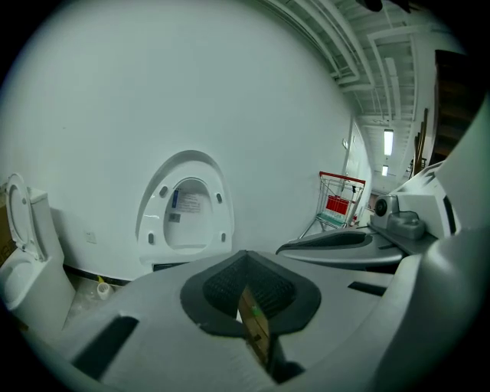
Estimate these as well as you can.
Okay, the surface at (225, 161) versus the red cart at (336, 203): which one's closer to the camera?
the surface at (225, 161)

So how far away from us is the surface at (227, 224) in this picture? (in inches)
20.7 inches

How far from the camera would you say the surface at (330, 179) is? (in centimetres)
112.4 centimetres

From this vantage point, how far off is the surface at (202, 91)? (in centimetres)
46.7 centimetres

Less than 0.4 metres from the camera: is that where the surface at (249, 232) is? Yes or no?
no

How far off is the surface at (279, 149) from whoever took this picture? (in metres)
0.774 metres

